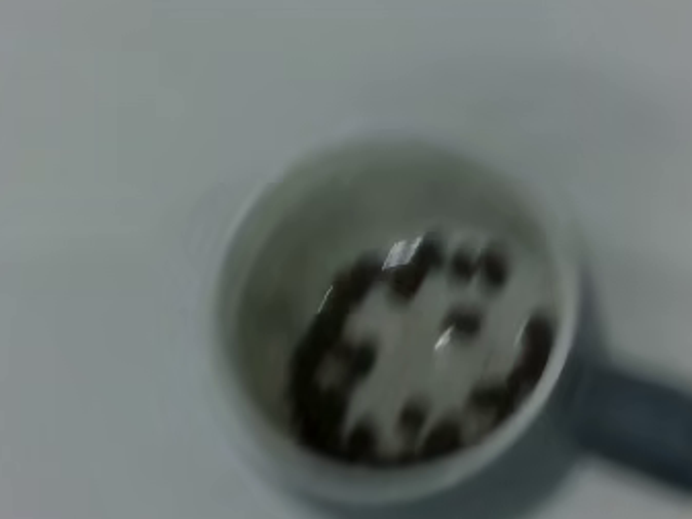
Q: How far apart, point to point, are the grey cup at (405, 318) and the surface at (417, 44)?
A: 3.4 inches
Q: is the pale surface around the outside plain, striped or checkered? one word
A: plain
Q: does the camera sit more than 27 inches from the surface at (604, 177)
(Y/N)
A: N
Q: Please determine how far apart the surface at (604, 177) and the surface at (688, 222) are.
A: 1.0 inches
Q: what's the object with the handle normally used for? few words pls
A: holding drinks
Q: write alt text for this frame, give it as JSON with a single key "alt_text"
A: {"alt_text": "Blurry top-down view of a mug with a dark handle and small dark pieces in the bottom, on a pale surface"}
